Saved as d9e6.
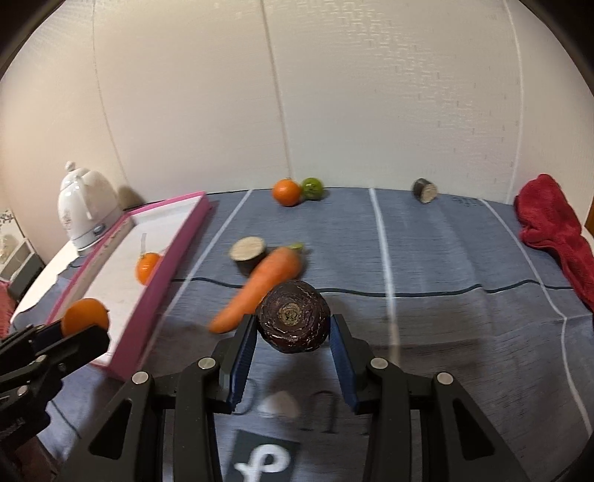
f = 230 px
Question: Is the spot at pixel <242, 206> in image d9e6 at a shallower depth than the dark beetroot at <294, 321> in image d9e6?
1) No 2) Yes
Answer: 1) No

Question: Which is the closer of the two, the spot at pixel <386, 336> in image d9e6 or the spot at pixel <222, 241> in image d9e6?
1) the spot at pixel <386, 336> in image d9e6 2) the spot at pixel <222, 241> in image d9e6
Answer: 1) the spot at pixel <386, 336> in image d9e6

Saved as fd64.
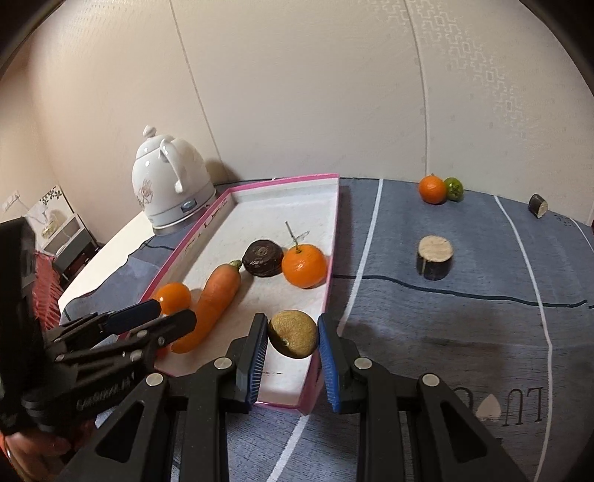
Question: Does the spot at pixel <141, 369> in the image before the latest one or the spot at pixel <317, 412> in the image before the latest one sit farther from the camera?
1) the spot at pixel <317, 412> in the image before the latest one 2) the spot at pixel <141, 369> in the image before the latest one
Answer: 2) the spot at pixel <141, 369> in the image before the latest one

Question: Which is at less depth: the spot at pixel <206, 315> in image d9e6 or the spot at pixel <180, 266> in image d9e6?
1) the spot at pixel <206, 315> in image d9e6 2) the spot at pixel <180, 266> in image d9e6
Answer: 1) the spot at pixel <206, 315> in image d9e6

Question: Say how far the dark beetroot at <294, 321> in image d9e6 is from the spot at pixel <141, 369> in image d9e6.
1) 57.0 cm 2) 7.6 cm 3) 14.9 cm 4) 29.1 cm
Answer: 3) 14.9 cm

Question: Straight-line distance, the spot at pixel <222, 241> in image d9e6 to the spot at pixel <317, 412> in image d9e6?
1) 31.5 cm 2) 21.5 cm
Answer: 2) 21.5 cm

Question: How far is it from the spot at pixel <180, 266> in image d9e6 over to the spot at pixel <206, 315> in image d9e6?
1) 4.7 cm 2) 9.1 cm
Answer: 2) 9.1 cm

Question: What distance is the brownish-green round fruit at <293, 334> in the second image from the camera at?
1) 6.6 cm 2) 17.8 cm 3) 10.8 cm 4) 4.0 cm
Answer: 3) 10.8 cm

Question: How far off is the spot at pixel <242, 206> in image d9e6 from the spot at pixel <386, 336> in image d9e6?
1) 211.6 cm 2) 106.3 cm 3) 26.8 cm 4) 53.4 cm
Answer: 3) 26.8 cm

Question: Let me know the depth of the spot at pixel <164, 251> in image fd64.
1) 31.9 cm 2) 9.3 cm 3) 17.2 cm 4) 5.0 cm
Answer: 1) 31.9 cm

